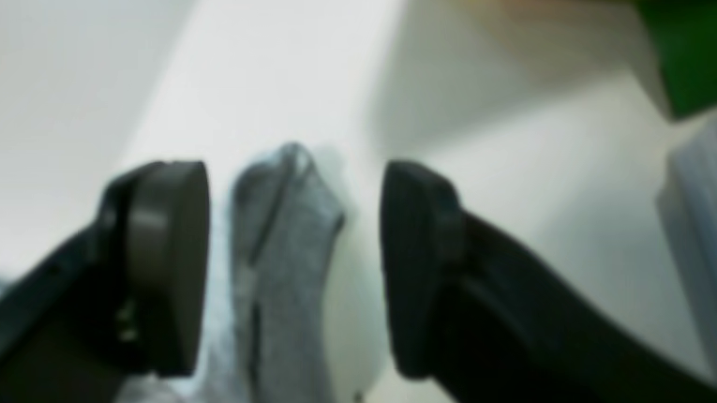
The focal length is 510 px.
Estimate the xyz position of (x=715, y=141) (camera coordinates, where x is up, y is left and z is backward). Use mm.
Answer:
(20, -120, -193)

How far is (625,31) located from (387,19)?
0.319 ft

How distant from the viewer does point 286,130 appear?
22.9 cm

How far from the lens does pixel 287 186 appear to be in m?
0.217

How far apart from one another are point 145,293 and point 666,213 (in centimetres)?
20.8

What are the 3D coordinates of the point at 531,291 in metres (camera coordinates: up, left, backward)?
(-0.013, -0.024, -0.075)

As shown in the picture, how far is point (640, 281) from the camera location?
0.214m

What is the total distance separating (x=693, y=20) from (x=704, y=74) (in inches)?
0.91

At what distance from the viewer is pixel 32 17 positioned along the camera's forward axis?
24.4cm

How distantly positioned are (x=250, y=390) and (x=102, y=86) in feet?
0.522

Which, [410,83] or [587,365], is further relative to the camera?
[410,83]

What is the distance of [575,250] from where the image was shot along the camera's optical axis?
0.712ft

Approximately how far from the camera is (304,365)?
19.8cm

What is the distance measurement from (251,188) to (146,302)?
0.138 m

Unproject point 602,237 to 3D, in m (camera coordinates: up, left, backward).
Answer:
(-0.015, -0.095, -0.217)

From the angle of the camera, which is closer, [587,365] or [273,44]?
[587,365]

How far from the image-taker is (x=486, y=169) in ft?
0.733

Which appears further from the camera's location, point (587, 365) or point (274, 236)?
point (274, 236)

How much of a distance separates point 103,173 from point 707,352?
260mm

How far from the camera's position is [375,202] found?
0.731ft

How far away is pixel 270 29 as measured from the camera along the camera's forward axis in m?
0.237
